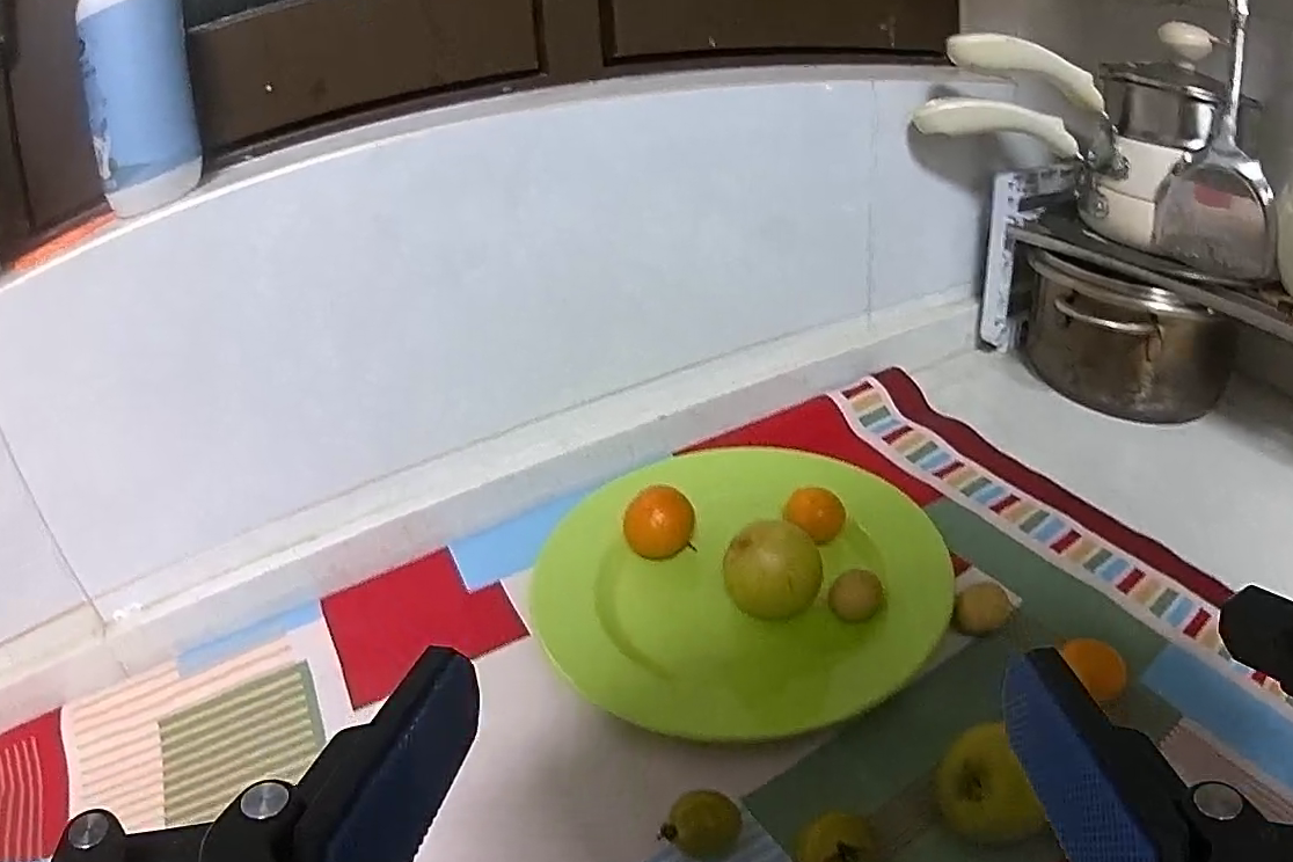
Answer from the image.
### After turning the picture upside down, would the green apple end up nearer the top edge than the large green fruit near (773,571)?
Yes.

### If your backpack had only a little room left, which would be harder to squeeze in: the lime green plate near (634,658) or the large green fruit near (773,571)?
The lime green plate.

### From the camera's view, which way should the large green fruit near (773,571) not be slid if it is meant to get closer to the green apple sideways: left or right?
Left.

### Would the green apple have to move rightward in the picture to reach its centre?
No.

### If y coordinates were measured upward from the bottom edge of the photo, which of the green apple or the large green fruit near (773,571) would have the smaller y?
The green apple.

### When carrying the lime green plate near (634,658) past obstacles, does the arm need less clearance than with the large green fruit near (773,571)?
No.

